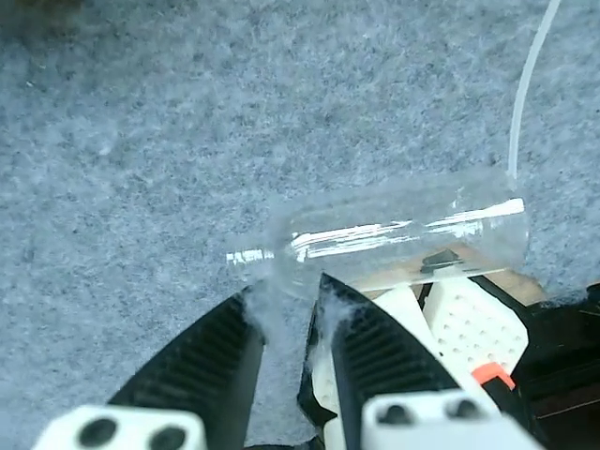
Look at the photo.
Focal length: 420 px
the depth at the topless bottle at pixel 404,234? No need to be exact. 8 inches
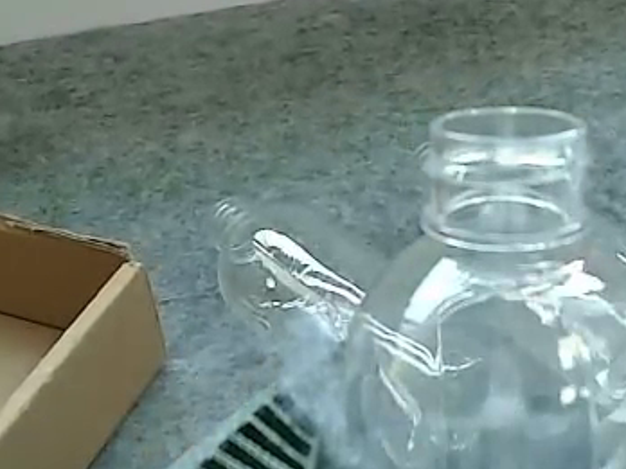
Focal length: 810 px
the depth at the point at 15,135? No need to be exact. 15 inches
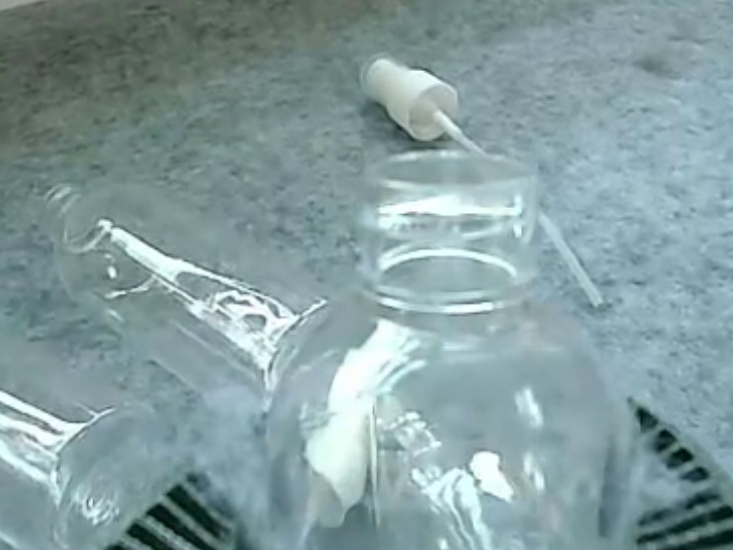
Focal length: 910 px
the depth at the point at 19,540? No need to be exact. 9 inches
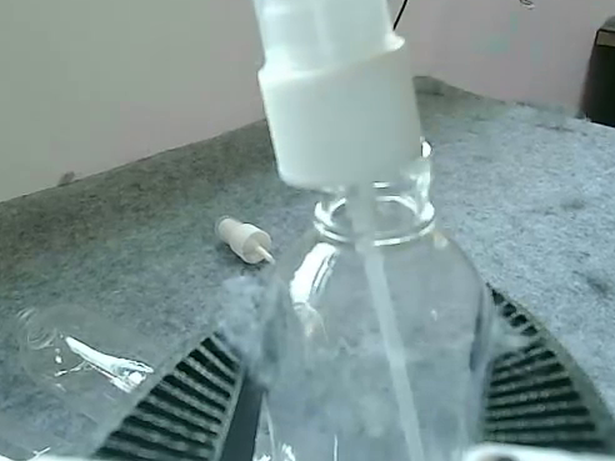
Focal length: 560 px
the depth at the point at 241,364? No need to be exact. 4 inches
